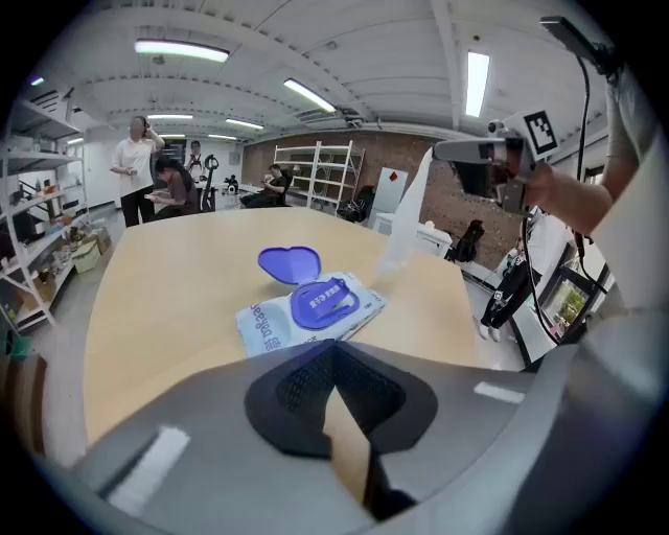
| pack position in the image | (x=308, y=310) |
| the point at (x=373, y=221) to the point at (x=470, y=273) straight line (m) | 2.44 |
